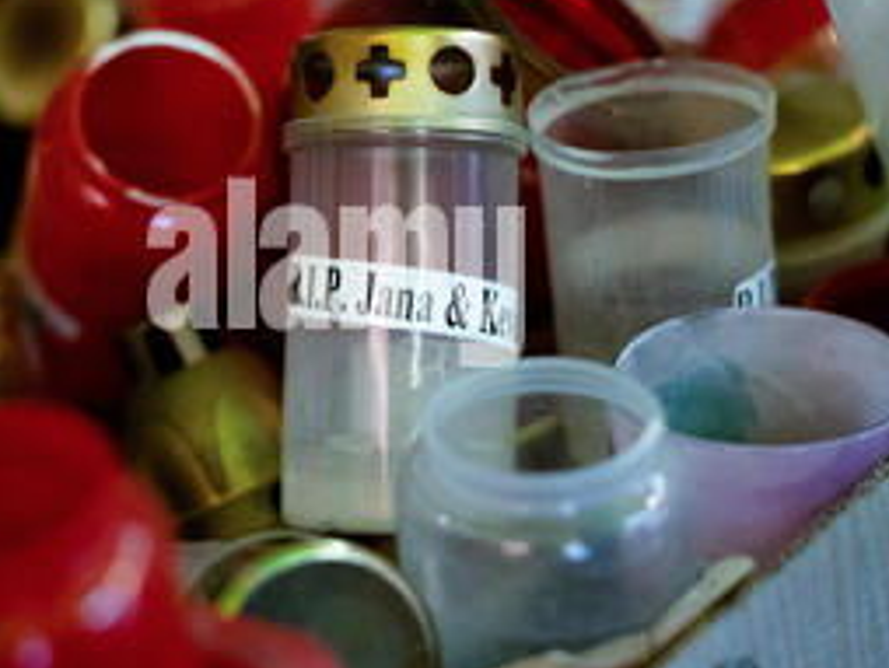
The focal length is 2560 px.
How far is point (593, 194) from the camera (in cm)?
65.4
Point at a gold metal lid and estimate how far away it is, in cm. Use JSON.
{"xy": [334, 610], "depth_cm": 58.1}
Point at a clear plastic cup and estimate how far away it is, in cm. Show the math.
Location: (540, 512)
Endpoints: (498, 666), (579, 361)
Size in pixels = sqrt((579 - 498)^2 + (666 - 361)^2) = 316 px
True size: about 7.0 cm
Depth = focal length * true size / size in pixels = 2560 * 7.0 / 316 = 56.7 cm
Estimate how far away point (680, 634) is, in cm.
55.3
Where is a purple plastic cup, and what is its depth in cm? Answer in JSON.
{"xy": [771, 417], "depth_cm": 63.3}
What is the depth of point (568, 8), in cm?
70.3
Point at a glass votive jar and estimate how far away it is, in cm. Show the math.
Location: (393, 253)
Endpoints: (344, 529), (432, 29)
Size in pixels = sqrt((432 - 344)^2 + (529 - 29)^2) = 508 px
True size: about 12.4 cm
Depth = focal length * true size / size in pixels = 2560 * 12.4 / 508 = 62.5 cm
